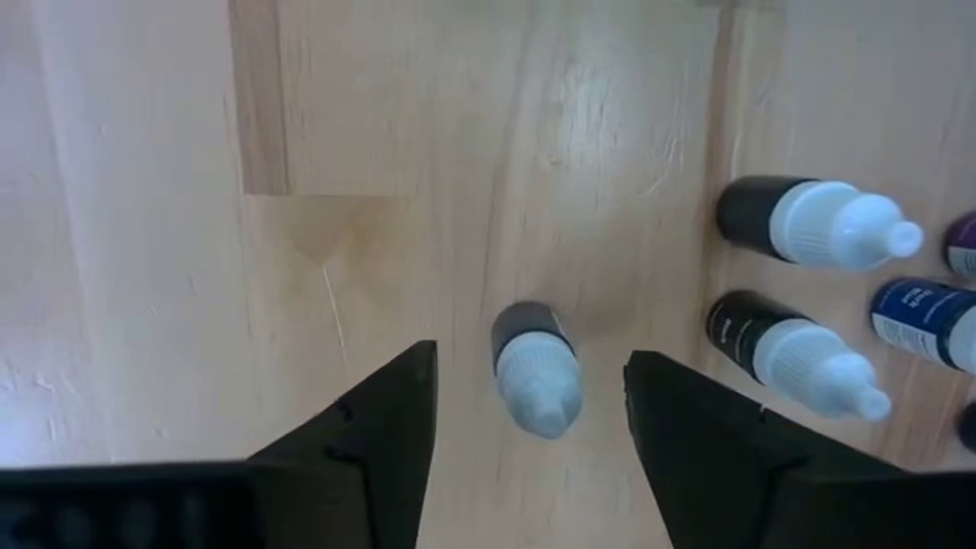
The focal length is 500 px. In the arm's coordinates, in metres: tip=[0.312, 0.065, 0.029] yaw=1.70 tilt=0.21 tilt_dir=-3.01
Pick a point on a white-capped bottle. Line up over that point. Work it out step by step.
White-capped bottle: pixel (537, 366)
Spot straight below the gripper: (537, 365)
Error right in the picture ~ -0.002 m
Error up in the picture ~ 0.003 m
Picture right, in the arm's axes = (cos(yaw), sin(yaw)) = (cos(1.70), sin(1.70)) = (-0.129, 0.992)
Picture up, in the arm's axes = (-sin(yaw), cos(yaw)) = (-0.992, -0.129)
Move = error right * picture right + error up * picture up = -0.002 * (-0.129, 0.992) + 0.003 * (-0.992, -0.129) = (-0.003, -0.002) m
New position = tip + move = (0.312, 0.065) + (-0.003, -0.002) = (0.309, 0.063) m
Length of the move = sqrt((-0.003)**2 + (-0.002)**2) = 0.004 m
Lined up before moving (within 0.02 m)? 0.004 < 0.02, so yes
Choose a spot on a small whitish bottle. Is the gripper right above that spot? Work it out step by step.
Small whitish bottle: pixel (790, 353)
Spot straight below the gripper: (537, 365)
Error right in the picture ~ 0.052 m
Error up in the picture ~ 0.004 m
Picture right, in the arm's axes = (cos(yaw), sin(yaw)) = (cos(1.70), sin(1.70)) = (-0.129, 0.992)
Picture up, in the arm's axes = (-sin(yaw), cos(yaw)) = (-0.992, -0.129)
Move = error right * picture right + error up * picture up = 0.052 * (-0.129, 0.992) + 0.004 * (-0.992, -0.129) = (-0.011, 0.051) m
New position = tip + move = (0.312, 0.065) + (-0.011, 0.051) = (0.301, 0.116) m
Length of the move = sqrt((-0.011)**2 + 0.051**2) = 0.052 m
Lined up (within 0.02 m)? 0.052 >= 0.02, so no
